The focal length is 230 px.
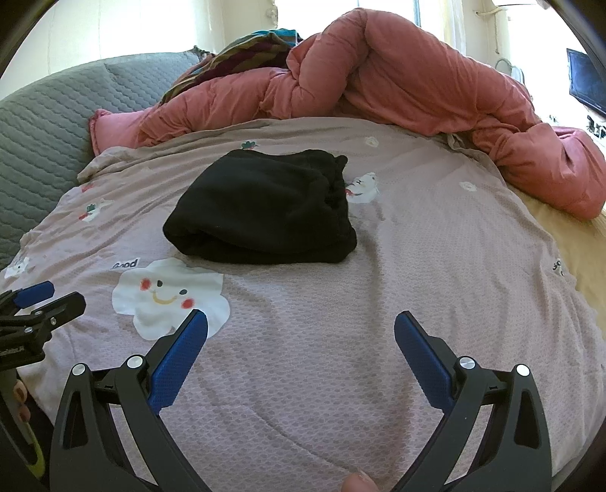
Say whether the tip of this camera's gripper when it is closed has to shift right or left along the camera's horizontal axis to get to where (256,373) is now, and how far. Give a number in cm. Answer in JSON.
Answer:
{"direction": "left", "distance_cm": 3.1}

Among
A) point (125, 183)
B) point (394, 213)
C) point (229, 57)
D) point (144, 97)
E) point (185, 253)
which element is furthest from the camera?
point (144, 97)

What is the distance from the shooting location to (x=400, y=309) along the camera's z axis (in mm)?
164

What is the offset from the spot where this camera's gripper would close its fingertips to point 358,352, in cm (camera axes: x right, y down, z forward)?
(3.8, 3.4, 1.5)

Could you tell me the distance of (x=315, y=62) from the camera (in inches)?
17.73

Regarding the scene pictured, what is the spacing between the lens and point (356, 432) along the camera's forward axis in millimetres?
101

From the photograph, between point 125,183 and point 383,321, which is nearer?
point 383,321

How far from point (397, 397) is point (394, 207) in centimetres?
23.6

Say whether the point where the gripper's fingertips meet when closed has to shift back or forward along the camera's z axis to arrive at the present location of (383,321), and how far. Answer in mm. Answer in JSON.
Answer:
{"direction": "forward", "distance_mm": 27}

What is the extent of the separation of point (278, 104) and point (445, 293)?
1.922ft

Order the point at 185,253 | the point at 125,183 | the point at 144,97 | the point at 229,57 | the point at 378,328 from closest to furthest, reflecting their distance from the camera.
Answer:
the point at 378,328 → the point at 185,253 → the point at 125,183 → the point at 229,57 → the point at 144,97

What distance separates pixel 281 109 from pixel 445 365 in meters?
0.636

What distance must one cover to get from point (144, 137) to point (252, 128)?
38.4 centimetres

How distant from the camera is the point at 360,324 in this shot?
0.530 feet

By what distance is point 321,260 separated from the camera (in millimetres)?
220

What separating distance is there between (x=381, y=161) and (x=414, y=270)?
0.277 metres

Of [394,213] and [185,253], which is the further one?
[394,213]

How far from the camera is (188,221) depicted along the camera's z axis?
20.5 cm

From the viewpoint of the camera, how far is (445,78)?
31.5 centimetres

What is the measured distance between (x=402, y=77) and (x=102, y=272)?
67.3 centimetres

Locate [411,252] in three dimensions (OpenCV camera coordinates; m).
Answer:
(0.111, 0.004, 0.215)

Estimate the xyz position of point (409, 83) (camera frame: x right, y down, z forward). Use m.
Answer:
(0.251, -0.383, 0.390)

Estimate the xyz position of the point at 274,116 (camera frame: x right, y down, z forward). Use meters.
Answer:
(-0.073, -0.362, 0.560)

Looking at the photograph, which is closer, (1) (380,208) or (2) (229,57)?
(1) (380,208)

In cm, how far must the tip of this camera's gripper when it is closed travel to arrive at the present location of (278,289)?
6.7

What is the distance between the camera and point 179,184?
412 millimetres

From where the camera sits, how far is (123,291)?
0.195 m
